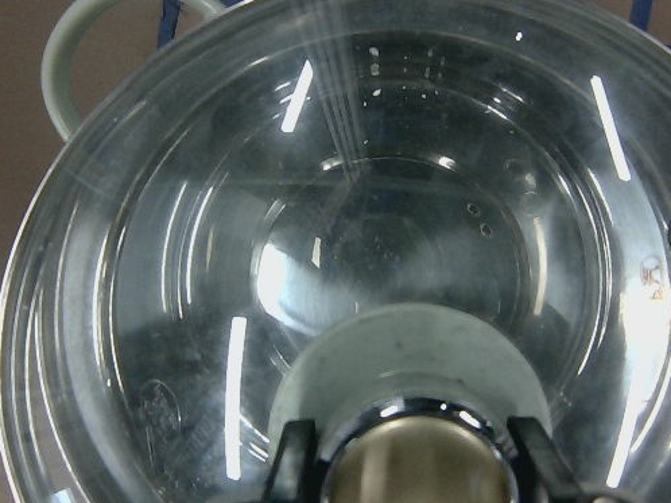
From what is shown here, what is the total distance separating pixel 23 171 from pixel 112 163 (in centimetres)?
18.2

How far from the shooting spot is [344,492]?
0.133 meters

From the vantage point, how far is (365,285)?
0.238 m

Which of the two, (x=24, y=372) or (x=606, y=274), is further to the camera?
(x=606, y=274)

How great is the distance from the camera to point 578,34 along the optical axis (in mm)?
183

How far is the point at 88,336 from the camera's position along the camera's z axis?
0.206 m

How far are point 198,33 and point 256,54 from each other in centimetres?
1.9

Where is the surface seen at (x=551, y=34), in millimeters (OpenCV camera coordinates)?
(66, -66, 186)

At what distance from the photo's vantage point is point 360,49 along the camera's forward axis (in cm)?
19.8

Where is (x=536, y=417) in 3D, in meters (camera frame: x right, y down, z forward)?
(0.051, 0.042, 0.158)

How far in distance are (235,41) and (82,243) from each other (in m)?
0.078

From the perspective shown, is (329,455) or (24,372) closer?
(329,455)

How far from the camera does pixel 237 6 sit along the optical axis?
18.7cm

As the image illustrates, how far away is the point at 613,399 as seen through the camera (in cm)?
23.0

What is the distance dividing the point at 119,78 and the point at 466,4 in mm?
215

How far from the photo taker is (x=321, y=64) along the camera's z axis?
20.0cm

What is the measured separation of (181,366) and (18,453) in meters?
0.058

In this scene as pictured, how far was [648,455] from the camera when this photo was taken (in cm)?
21.6

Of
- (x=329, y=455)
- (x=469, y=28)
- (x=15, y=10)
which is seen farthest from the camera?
(x=15, y=10)

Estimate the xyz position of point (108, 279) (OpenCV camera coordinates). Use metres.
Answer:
(-0.074, 0.009, 0.208)

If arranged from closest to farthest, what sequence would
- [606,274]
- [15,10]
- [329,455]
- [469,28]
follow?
[329,455] → [469,28] → [606,274] → [15,10]

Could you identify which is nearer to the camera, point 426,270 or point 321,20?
point 321,20

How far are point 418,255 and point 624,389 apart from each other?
9.0 centimetres
